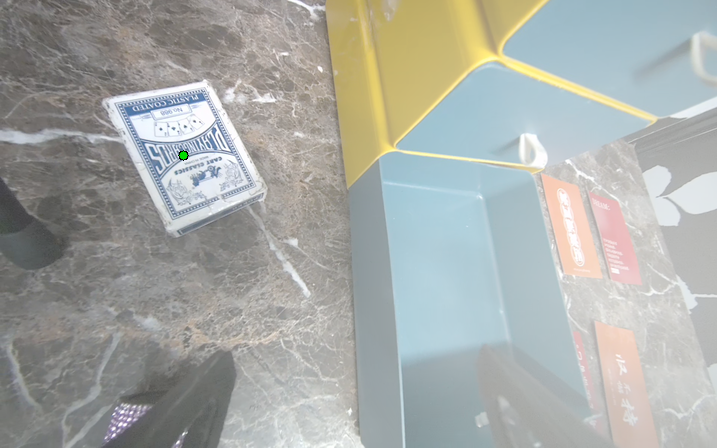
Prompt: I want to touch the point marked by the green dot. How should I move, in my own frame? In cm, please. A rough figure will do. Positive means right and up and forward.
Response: [-11, +5, +11]

